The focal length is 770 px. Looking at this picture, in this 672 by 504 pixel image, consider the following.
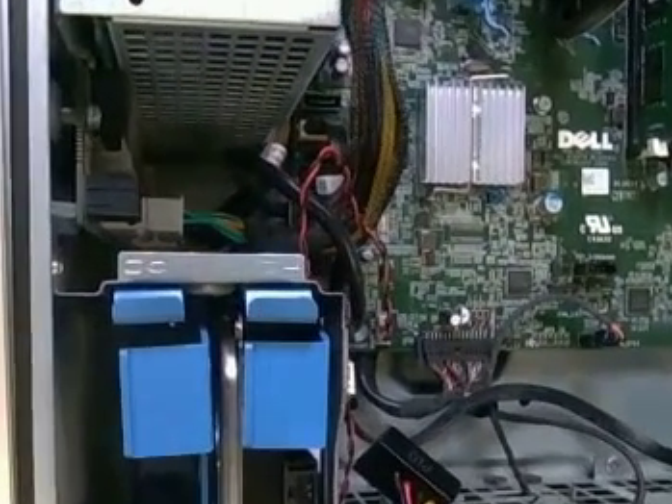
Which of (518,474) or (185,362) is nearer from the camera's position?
(185,362)

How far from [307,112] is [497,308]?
0.118m

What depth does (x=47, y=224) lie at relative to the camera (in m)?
0.160

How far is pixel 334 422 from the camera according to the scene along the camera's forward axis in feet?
0.611

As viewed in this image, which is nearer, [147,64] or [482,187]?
[147,64]

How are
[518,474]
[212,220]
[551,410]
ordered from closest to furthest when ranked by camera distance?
[212,220] → [518,474] → [551,410]

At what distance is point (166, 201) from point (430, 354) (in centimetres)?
14.4

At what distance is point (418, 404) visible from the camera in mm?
323

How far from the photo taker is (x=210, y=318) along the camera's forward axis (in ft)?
0.608

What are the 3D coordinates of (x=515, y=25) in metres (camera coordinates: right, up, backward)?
(0.077, 0.097, -0.348)

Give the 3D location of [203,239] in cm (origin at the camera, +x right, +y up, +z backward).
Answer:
(-4.3, 0.4, -24.6)

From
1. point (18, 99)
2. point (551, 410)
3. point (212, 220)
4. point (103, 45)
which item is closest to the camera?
point (18, 99)

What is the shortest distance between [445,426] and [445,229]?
8.7 cm

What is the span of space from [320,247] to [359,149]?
37 mm

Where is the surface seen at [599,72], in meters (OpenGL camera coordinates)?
(0.116, 0.079, -0.356)

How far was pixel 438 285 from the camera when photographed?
0.334 m

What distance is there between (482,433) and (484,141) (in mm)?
128

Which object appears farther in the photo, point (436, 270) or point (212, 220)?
point (436, 270)

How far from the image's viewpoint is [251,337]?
183 millimetres

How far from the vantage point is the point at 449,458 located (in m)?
0.341

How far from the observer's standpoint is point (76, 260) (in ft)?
0.598

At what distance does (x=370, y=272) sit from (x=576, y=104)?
119 millimetres

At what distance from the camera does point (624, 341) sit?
353 mm
